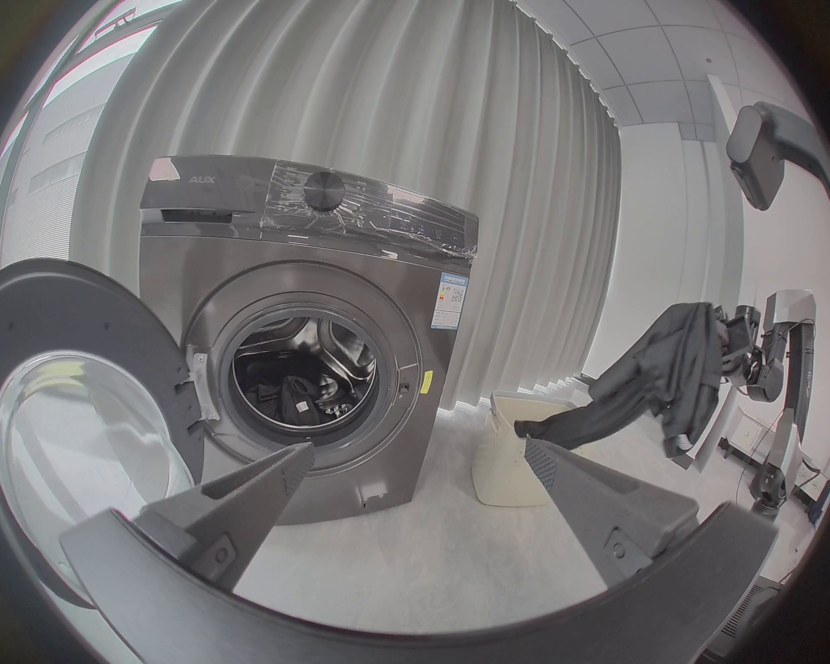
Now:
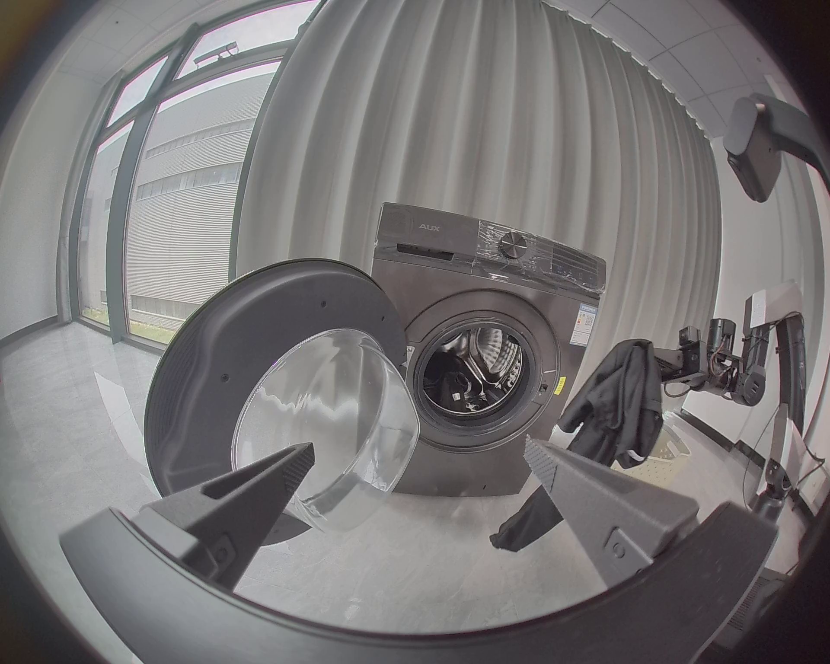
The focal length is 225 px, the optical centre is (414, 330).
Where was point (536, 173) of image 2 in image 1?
[412, 131]
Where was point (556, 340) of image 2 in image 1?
[411, 325]
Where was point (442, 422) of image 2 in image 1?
[282, 441]
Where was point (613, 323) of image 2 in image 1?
[502, 298]
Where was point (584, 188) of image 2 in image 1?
[468, 151]
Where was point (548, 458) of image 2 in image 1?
on the gripper
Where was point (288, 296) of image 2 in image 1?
out of view
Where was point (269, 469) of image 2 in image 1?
on the gripper
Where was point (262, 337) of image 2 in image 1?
out of view
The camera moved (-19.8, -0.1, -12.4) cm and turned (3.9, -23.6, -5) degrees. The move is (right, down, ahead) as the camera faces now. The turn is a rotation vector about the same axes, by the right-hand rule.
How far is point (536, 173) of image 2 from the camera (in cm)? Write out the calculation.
Match in image 1: (412, 131)
Lens distortion: too large to triangulate
Depth by eye ≈ 78.0 cm
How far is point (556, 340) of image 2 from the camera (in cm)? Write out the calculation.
Match in image 1: (411, 325)
Lens distortion: too large to triangulate
Depth by eye ≈ 51.0 cm
